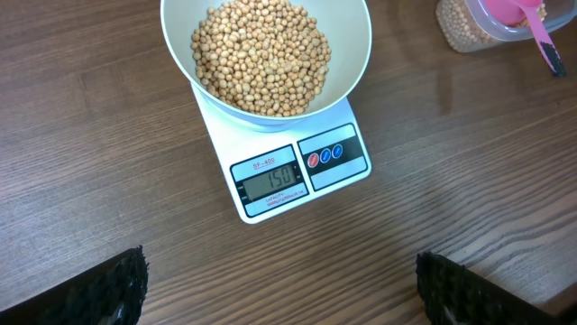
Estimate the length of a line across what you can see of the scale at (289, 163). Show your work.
Real size: about 15.1 cm
Edges: (218, 157), (351, 108)
Apparent size = sqrt((351 - 218)^2 + (157 - 108)^2) = 142 px
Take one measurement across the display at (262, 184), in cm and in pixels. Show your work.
Real size: about 5.1 cm
Edges: (246, 191), (293, 172)
Apparent size = sqrt((293 - 246)^2 + (191 - 172)^2) = 51 px
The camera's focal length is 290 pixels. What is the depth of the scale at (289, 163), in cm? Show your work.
Depth = focal length * real size / apparent size = 290 * 15.1 / 142 = 30.8 cm
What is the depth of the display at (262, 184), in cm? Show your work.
Depth = focal length * real size / apparent size = 290 * 5.1 / 51 = 29.0 cm
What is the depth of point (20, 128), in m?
0.273
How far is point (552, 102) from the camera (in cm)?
41.2
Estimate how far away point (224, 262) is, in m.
0.290
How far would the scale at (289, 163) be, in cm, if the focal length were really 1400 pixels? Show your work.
Depth = focal length * real size / apparent size = 1400 * 15.1 / 142 = 148.9 cm
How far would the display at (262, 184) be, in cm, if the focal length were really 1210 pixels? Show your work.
Depth = focal length * real size / apparent size = 1210 * 5.1 / 51 = 121.0 cm
